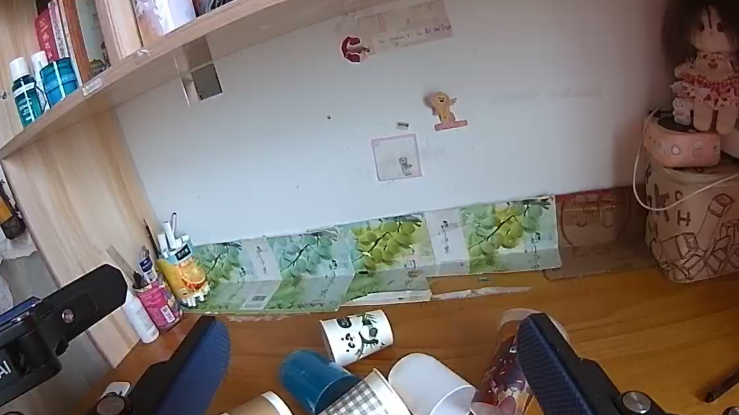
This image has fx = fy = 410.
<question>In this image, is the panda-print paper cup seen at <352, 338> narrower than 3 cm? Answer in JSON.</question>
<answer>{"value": false}</answer>
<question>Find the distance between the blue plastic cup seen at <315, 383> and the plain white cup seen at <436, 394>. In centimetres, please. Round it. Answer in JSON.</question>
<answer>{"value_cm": 14}</answer>
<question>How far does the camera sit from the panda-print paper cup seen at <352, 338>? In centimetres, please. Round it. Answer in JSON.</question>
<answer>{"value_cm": 50}</answer>
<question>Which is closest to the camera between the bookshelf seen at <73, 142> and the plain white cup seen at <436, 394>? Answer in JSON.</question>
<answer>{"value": "plain white cup"}</answer>
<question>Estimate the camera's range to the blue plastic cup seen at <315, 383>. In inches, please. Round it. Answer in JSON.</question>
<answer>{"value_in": 17}</answer>
